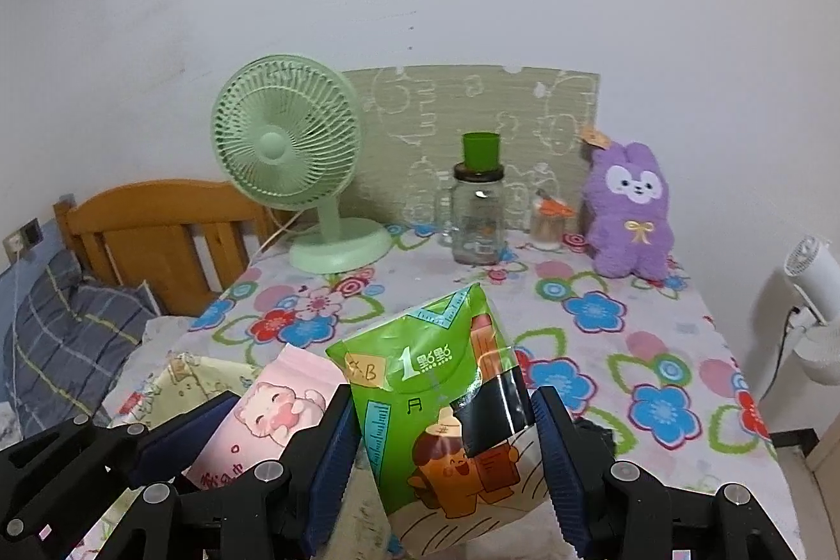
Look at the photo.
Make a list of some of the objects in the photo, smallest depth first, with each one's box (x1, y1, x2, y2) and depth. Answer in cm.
pink packet: [186, 344, 344, 488], 13.8 cm
green desk fan: [212, 55, 391, 274], 41.9 cm
purple plush toy: [583, 130, 674, 280], 52.5 cm
glass jar: [451, 163, 506, 266], 55.8 cm
small plastic container: [529, 195, 575, 251], 57.2 cm
glass jar: [529, 206, 566, 251], 60.6 cm

